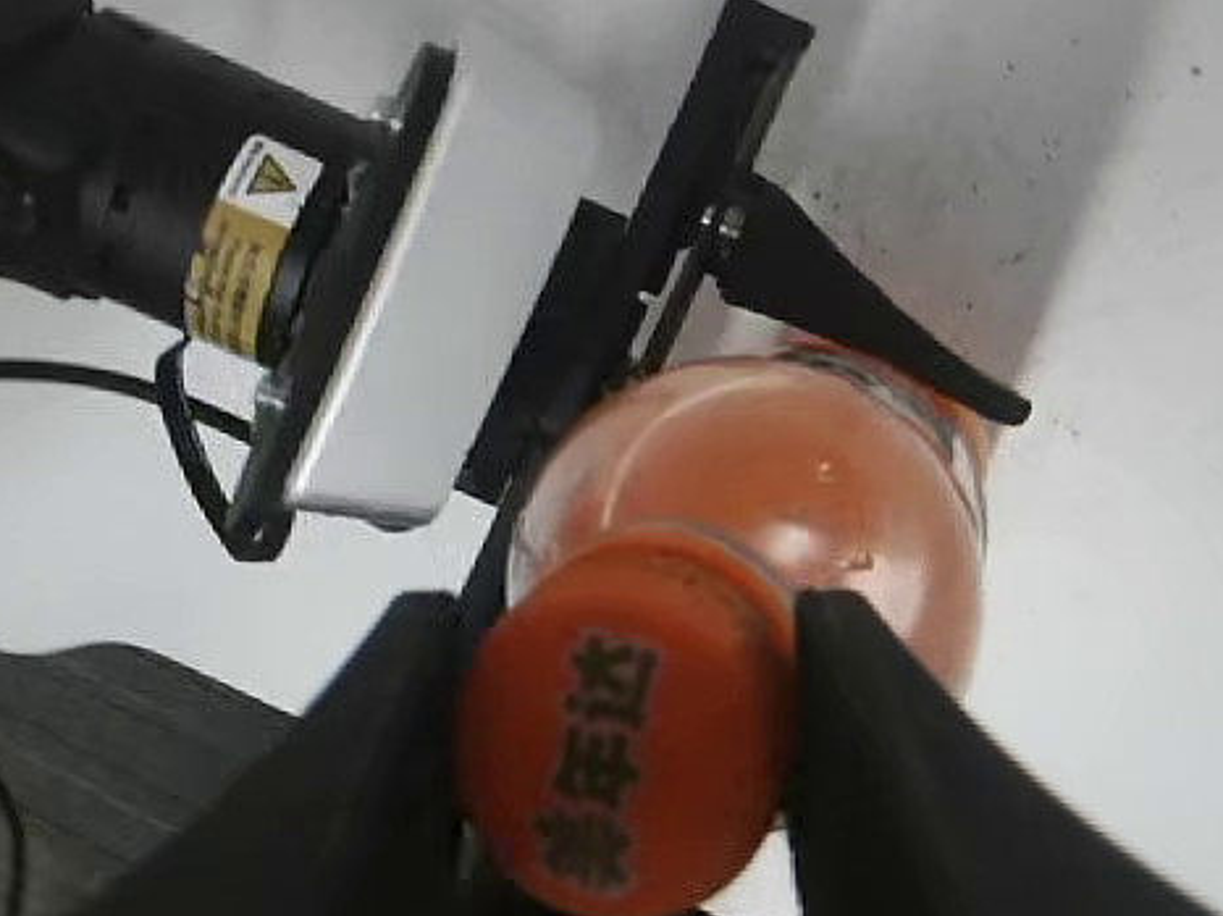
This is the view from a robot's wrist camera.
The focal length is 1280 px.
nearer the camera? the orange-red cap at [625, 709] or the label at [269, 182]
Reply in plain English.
The orange-red cap is closest.
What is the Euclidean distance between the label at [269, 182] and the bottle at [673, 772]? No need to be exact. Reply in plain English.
Best guess: 7 in.
